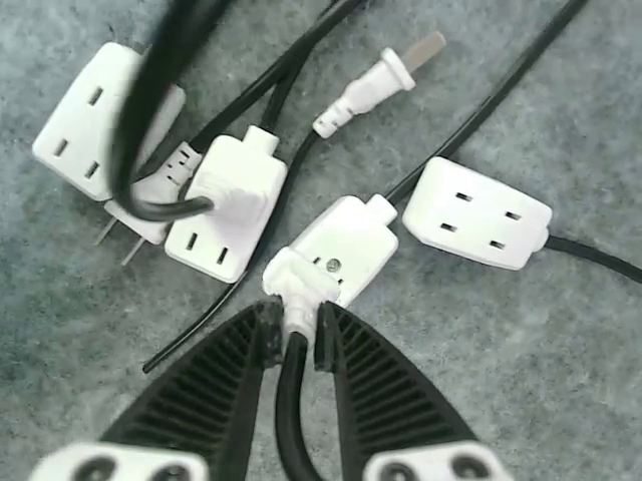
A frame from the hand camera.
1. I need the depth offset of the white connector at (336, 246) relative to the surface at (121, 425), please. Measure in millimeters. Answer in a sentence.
The white connector at (336, 246) is more remote from the camera than the surface at (121, 425) by 86 mm.
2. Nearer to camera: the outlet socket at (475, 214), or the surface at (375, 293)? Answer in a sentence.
The nearer to the camera, of the outlet socket at (475, 214) and the surface at (375, 293), is the outlet socket at (475, 214).
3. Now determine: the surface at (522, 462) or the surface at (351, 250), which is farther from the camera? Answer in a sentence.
In terms of distance to the camera, between the surface at (522, 462) and the surface at (351, 250) the larger belongs to the surface at (522, 462).
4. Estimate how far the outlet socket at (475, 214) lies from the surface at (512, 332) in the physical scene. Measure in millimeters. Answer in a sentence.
The Euclidean distance from the surface at (512, 332) to the outlet socket at (475, 214) measures 67 mm.
